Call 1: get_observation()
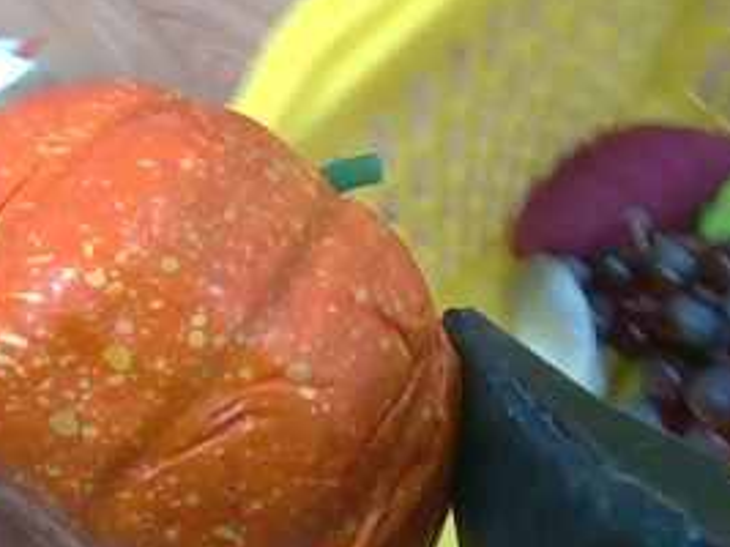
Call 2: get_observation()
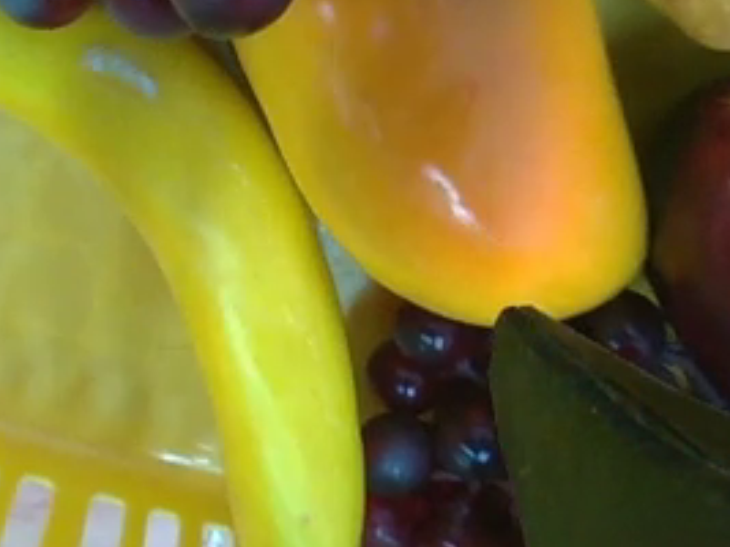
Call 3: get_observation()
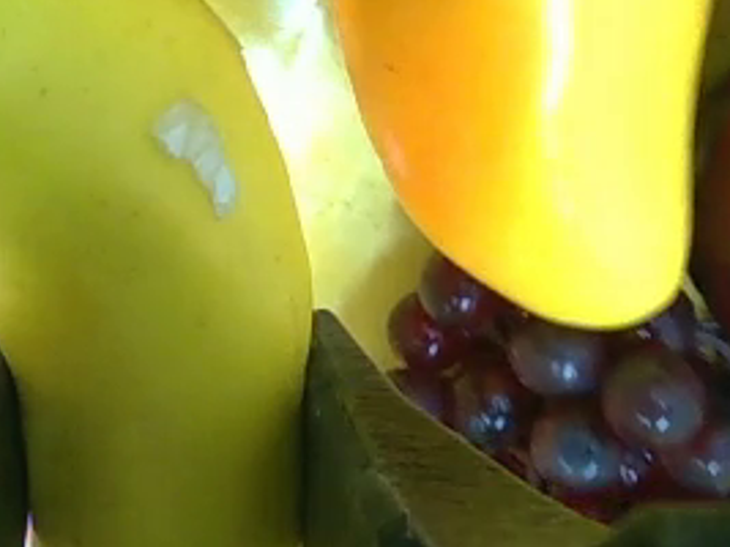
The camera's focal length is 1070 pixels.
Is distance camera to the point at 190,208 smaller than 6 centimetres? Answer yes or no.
no
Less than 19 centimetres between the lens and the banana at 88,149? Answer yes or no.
yes
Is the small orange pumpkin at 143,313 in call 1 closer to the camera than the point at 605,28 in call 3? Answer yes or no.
yes
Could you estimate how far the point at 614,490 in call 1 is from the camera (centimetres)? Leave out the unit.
8.9
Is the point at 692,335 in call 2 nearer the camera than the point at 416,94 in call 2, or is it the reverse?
point at 416,94 in call 2
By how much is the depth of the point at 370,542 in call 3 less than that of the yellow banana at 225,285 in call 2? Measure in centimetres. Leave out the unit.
13.1
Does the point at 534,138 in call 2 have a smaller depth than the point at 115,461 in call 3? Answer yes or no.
no
